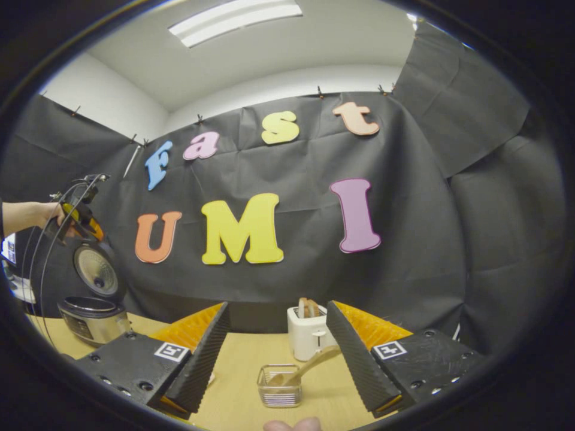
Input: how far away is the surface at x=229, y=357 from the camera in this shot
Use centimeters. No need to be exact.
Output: 45 centimeters
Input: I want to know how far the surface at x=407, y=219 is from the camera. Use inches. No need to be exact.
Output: 25 inches
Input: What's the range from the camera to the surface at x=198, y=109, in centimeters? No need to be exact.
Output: 209 centimeters
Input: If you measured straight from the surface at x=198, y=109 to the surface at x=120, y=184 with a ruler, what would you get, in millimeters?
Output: 1702 millimeters
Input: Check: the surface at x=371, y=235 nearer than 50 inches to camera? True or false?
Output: True
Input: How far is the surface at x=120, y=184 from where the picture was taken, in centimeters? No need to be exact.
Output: 104 centimeters
